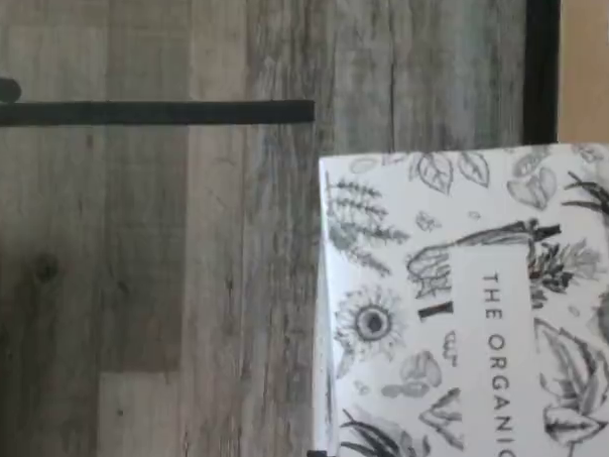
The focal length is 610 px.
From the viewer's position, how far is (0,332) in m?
0.488

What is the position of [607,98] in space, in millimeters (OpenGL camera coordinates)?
(208, 89, -420)

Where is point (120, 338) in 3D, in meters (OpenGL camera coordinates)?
(-0.147, -0.088, -0.488)

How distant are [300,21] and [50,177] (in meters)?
0.238

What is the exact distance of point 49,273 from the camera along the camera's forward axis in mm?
491

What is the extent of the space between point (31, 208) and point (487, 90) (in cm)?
38.0

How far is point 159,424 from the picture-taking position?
48.3 centimetres

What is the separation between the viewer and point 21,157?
0.497 m

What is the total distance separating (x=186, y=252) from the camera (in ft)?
1.613

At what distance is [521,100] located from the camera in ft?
1.626

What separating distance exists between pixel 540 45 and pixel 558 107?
0.089 meters

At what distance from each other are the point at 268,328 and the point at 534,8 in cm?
33.6

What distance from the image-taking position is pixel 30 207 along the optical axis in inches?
19.47

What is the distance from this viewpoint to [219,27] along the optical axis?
502mm

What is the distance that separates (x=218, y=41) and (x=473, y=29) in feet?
0.681

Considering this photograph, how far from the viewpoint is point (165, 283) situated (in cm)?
49.0

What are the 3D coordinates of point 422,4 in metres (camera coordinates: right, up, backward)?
(0.096, 0.182, -0.500)

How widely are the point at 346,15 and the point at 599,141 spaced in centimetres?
21.8
